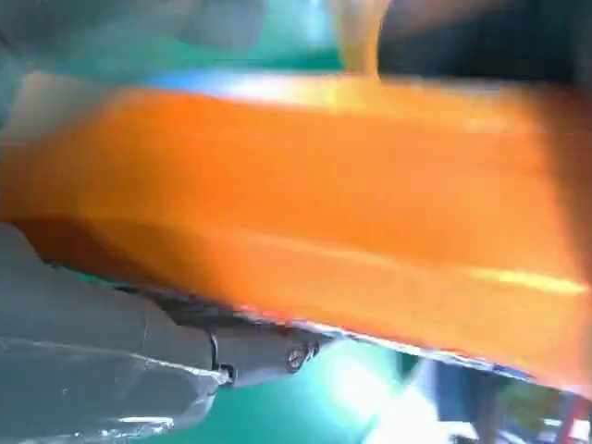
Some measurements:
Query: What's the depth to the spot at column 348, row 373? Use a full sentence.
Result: The spot at column 348, row 373 has a depth from the camera of 50.6 cm.
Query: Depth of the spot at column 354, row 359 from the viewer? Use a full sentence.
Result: From where the picture was taken, the spot at column 354, row 359 is about 51.3 cm away.
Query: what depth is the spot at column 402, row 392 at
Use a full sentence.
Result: In this image, the depth of the spot at column 402, row 392 is roughly 65.1 cm.
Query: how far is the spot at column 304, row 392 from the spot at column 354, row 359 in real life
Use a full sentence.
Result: Taking depth into account, the spot at column 354, row 359 and the spot at column 304, row 392 are 9.7 cm apart.
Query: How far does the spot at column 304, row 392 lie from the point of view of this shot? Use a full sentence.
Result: From where the picture was taken, the spot at column 304, row 392 is about 44.2 cm away.
